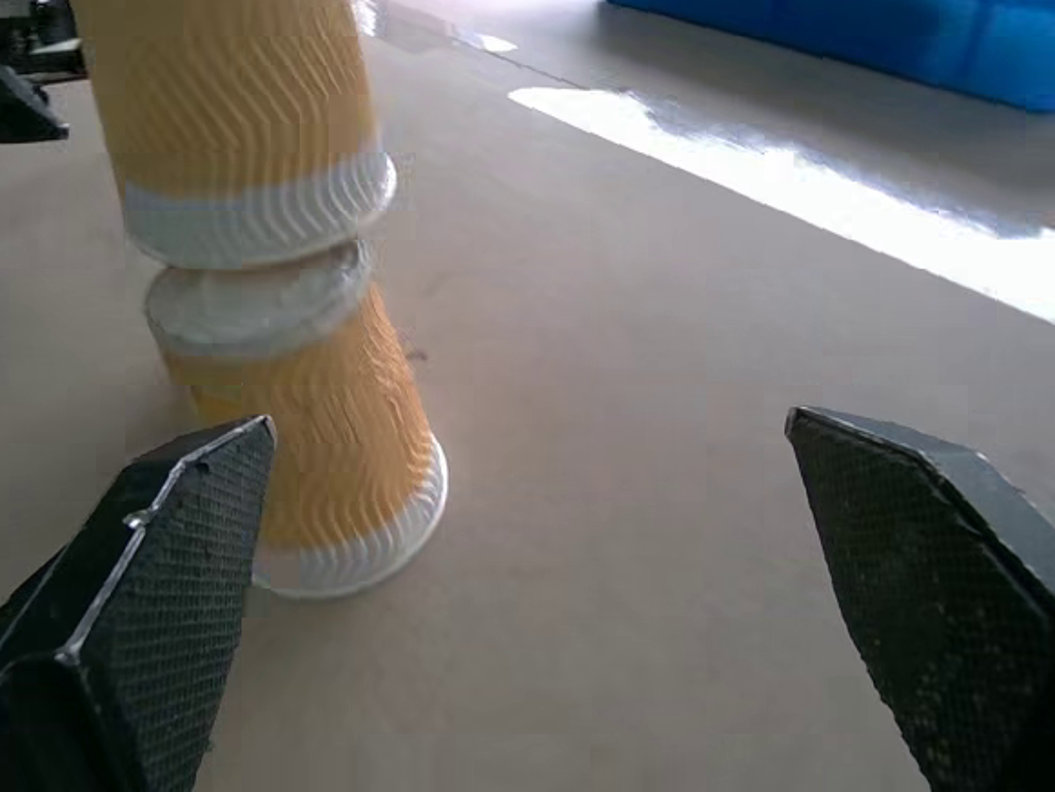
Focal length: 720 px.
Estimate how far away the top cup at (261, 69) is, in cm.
14.2
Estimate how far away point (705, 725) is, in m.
0.153
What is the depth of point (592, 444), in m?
0.223
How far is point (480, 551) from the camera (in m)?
0.195
